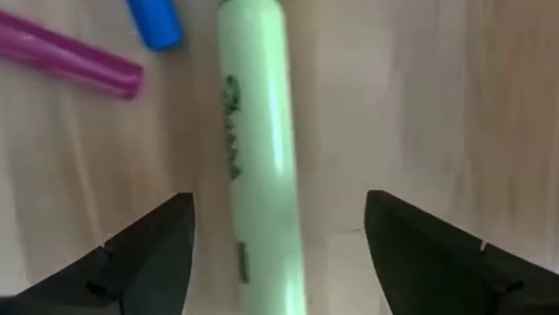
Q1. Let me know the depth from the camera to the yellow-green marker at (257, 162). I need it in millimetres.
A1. The depth is 103 mm.

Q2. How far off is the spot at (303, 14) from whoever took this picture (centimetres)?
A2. I'd say 11.3 cm.

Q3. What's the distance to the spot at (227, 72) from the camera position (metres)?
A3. I'd say 0.101 m.

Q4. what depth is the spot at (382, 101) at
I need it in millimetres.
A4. I'd estimate 122 mm.

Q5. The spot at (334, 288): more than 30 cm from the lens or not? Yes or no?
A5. No.

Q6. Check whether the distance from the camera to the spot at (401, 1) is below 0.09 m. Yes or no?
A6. No.

